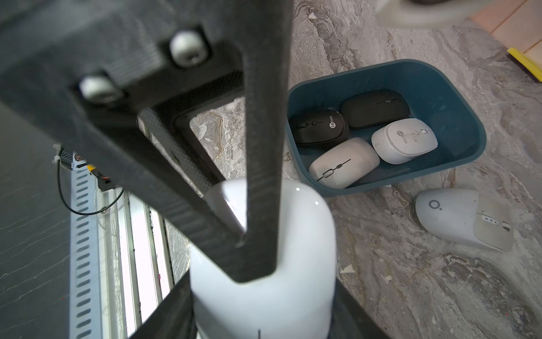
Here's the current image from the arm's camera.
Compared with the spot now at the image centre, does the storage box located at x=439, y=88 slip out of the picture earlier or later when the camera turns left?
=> Earlier.
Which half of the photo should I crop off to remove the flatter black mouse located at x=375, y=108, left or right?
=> Right.
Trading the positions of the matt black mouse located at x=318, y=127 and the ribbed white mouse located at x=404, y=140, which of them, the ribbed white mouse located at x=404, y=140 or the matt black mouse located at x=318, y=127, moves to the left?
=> The ribbed white mouse.
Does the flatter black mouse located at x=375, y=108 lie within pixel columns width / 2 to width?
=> Yes.
